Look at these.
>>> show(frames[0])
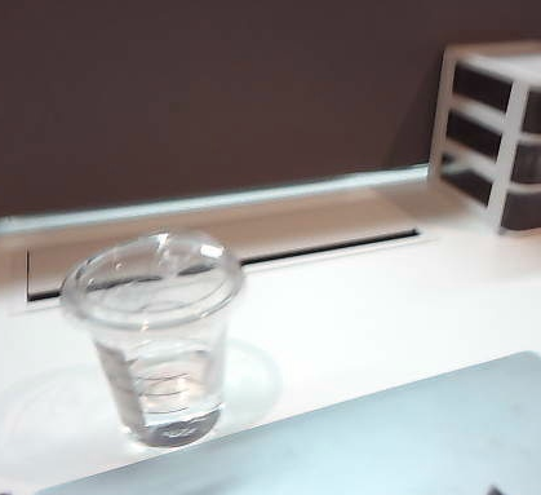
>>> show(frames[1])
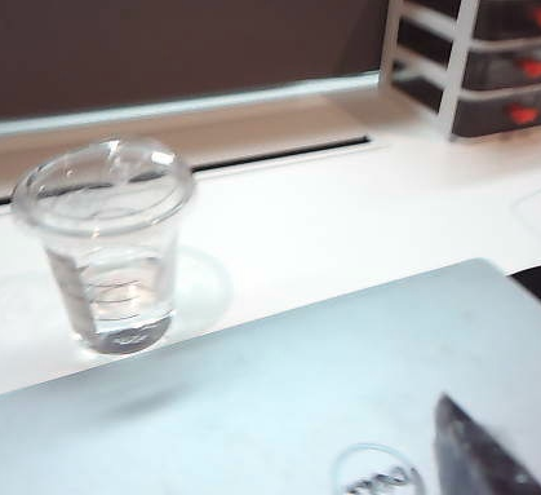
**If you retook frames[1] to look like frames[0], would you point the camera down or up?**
Up

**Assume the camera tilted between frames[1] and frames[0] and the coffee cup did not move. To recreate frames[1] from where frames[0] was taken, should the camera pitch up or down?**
Down

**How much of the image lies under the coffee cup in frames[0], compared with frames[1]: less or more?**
Less

